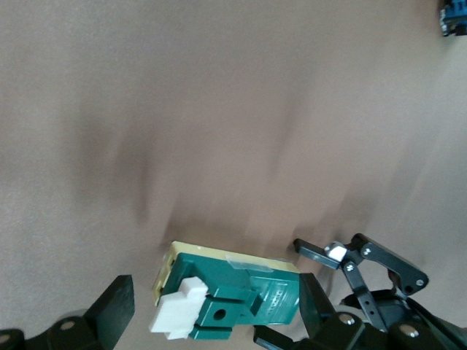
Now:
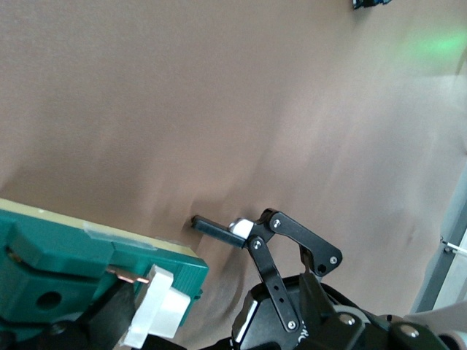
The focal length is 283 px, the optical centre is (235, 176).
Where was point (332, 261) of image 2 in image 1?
[418, 283]
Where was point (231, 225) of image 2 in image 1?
[327, 249]
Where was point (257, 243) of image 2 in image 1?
[350, 266]
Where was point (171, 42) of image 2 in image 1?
[282, 115]
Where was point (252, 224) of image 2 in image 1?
[345, 250]
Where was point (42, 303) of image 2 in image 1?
[216, 316]
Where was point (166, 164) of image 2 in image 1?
[276, 204]
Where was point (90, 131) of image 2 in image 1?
[227, 190]
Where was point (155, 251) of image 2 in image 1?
[272, 272]
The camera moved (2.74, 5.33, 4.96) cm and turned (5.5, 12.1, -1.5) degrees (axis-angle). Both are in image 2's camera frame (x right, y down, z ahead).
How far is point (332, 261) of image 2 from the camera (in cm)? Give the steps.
In image 1: (418, 283)
Lens distortion: small
Corrected for the turn = (418, 283) rotated by (-5.5, -12.1, 1.5) degrees = (345, 306)
Parallax in y = 306 - 261 = 45 px
Pixels from centre = 306 - 176 = 130 px
Depth = (focal length * move down - pixels from centre * move ahead) / parallax = (283 * 5.33 - 130 * 4.96) / 45 = (1508.39 - 644.8) / 45 = 863.59 / 45 = 19.2 cm
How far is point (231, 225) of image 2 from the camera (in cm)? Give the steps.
In image 1: (327, 249)
Lens distortion: small
Corrected for the turn = (327, 249) rotated by (-5.5, -12.1, 1.5) degrees = (264, 277)
Parallax in y = 277 - 225 = 52 px
Pixels from centre = 277 - 176 = 101 px
Depth = (focal length * move down - pixels from centre * move ahead) / parallax = (283 * 5.33 - 101 * 4.96) / 52 = (1508.39 - 500.96) / 52 = 1007.43 / 52 = 19.4 cm
